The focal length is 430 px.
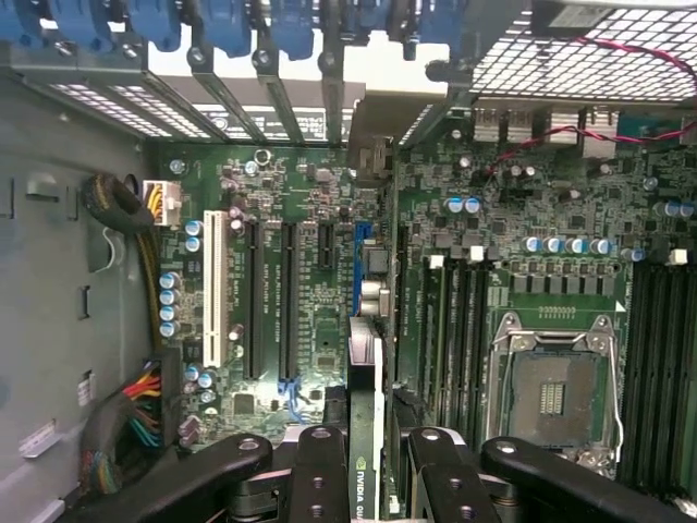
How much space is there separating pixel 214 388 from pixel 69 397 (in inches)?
3.24

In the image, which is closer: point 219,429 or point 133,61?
point 133,61

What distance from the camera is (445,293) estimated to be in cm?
24.5

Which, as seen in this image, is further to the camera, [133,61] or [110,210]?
[110,210]

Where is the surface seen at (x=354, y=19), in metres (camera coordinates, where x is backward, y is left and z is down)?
(-0.127, -0.002, -0.074)

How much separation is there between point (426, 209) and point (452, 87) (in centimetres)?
11.3

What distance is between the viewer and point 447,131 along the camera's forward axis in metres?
0.240

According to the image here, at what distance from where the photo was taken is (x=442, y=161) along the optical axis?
243mm

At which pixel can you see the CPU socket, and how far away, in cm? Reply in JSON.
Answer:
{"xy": [557, 387], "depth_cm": 25.3}

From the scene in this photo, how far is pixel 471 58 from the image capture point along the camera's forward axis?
0.132 meters

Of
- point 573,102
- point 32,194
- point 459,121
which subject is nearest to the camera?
point 32,194

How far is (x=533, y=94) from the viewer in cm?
20.2

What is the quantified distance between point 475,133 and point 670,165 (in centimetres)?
12.2

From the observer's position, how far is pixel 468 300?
0.808 ft

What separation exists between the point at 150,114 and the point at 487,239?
0.604 feet

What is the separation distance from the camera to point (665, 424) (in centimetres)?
25.6

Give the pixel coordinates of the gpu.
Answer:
(367, 372)

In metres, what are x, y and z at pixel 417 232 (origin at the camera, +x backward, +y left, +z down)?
(-0.246, -0.040, -0.019)

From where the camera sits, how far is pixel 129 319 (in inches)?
8.85
